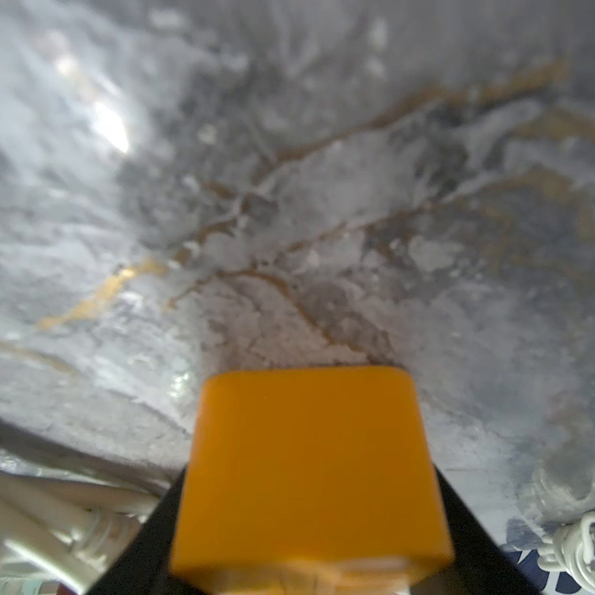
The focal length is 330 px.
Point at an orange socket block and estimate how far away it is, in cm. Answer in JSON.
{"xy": [311, 503], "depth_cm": 6.0}
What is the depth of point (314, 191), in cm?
4.2
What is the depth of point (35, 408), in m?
0.078
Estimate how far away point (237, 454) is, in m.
0.064
